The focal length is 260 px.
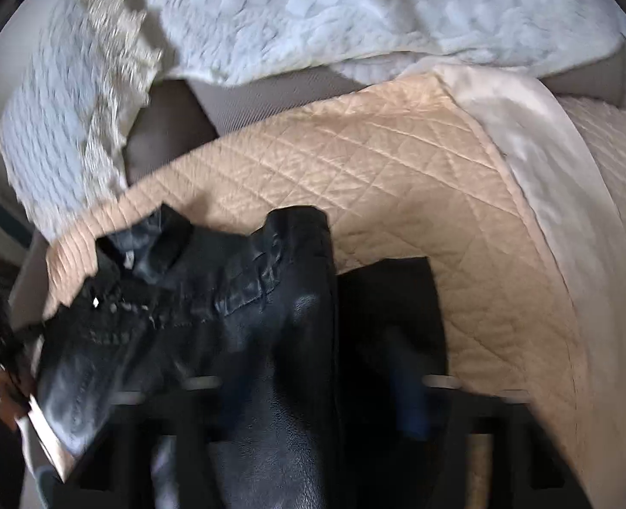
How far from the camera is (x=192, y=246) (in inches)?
9.68

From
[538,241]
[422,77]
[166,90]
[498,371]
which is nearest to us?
[498,371]

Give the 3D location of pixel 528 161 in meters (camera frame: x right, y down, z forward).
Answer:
(0.177, -0.080, 0.154)

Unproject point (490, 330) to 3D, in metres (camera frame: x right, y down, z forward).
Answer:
(0.104, 0.044, 0.125)

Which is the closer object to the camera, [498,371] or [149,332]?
[498,371]

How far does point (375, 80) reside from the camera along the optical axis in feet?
0.82

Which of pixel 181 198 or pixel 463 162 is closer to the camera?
pixel 463 162

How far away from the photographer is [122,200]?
0.41m

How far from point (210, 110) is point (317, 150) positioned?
22.6 centimetres

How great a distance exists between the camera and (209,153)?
0.34 meters

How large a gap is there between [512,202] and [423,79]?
17.3cm

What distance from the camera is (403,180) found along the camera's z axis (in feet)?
0.66

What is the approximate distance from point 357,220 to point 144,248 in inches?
9.35

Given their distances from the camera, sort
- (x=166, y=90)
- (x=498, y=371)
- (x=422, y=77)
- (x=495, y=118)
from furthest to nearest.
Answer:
1. (x=166, y=90)
2. (x=422, y=77)
3. (x=495, y=118)
4. (x=498, y=371)

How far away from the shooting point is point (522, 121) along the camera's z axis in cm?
16.4

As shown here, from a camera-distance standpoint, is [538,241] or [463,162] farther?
[463,162]

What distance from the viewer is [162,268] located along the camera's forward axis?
0.25 m

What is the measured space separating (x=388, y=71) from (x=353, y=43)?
5.3 cm

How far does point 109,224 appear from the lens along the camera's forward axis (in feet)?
1.33

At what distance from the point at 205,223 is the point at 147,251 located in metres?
0.08

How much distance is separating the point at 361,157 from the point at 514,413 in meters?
0.23

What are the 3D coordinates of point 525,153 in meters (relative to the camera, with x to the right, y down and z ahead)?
(0.178, -0.088, 0.158)

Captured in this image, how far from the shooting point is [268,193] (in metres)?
0.26
